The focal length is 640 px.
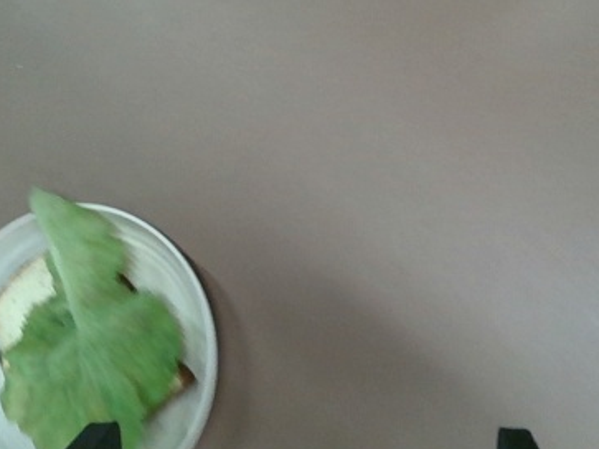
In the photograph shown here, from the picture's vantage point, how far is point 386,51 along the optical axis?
0.41 metres

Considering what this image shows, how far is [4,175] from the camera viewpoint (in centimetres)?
47.7

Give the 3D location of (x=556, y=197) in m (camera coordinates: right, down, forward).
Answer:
(0.157, -0.017, 0.377)

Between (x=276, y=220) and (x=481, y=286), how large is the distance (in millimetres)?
137

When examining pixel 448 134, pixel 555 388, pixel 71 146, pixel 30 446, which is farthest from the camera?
pixel 71 146

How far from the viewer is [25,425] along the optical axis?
1.368 feet

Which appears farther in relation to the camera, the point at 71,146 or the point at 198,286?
the point at 71,146

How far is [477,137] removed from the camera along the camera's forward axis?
39.3cm

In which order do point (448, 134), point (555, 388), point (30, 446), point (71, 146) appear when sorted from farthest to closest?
point (71, 146) → point (30, 446) → point (448, 134) → point (555, 388)

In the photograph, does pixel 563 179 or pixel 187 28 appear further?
pixel 187 28

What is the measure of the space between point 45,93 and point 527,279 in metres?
0.36

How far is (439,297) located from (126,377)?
198 mm

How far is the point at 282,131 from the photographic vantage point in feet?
1.40

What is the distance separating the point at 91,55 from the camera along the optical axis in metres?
0.47

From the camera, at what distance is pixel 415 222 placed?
39.7 centimetres

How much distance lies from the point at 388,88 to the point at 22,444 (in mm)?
335

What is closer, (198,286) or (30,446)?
(198,286)

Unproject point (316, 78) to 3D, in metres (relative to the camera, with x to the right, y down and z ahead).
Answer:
(0.012, -0.098, 0.426)

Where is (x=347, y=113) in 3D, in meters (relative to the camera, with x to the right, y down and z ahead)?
(0.032, -0.073, 0.417)

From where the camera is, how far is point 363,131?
1.354 ft

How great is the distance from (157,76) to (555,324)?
1.022 feet

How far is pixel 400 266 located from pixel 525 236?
7.9cm

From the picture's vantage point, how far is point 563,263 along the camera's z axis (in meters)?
0.37
